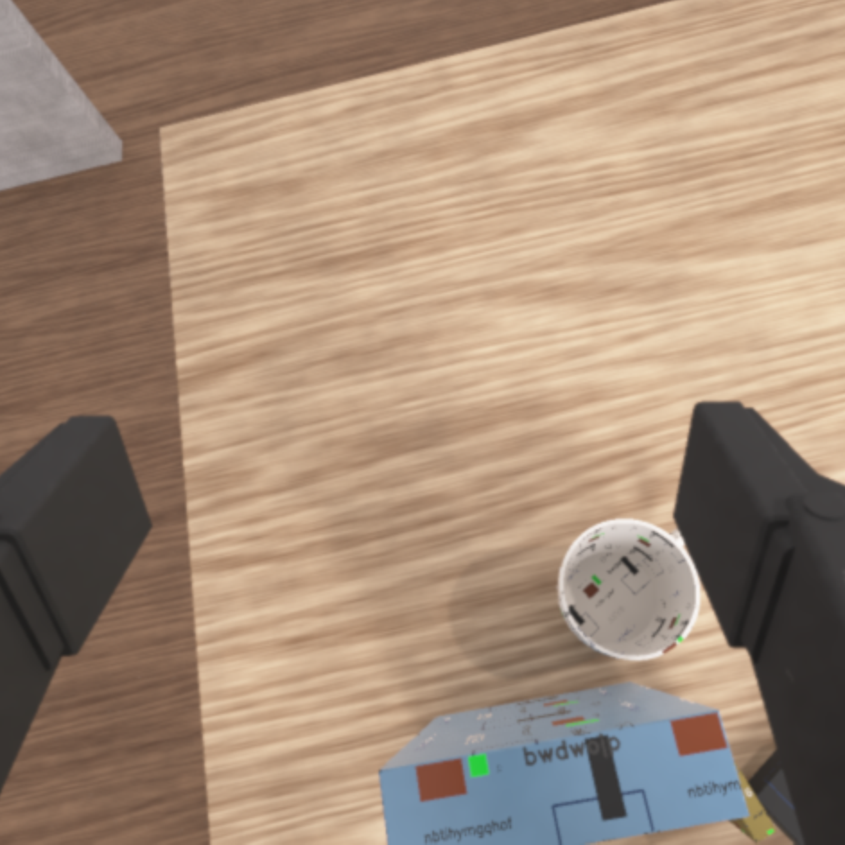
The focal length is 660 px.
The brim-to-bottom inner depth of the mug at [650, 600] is 4 inches.
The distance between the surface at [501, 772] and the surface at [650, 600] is 11 inches.
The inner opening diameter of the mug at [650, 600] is 3 inches.
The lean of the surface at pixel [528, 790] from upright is 90 deg.
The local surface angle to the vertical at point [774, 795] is 89 deg.
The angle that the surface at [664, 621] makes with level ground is 83 deg.
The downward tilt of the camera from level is 70 deg.
